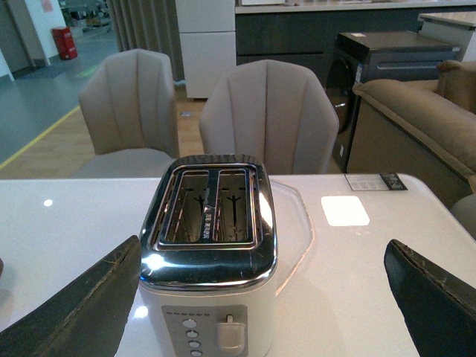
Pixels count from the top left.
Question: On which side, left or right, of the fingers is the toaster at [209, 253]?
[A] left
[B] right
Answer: [A]

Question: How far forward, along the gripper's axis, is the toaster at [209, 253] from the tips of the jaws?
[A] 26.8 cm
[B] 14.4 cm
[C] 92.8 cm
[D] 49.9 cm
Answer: [B]

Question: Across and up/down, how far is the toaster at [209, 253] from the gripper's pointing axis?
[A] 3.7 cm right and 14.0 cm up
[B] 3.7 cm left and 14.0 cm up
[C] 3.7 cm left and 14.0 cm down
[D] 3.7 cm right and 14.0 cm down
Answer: [C]

